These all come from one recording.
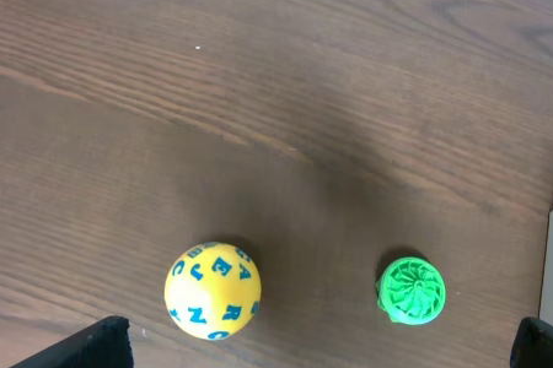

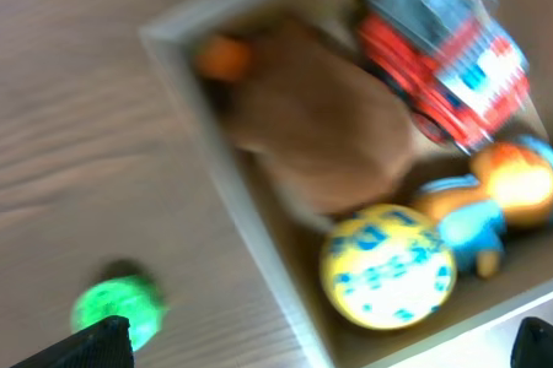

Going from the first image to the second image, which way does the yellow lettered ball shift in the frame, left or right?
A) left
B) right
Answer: B
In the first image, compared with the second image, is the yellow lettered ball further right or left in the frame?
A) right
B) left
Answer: B
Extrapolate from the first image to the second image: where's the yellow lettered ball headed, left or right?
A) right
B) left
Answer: A
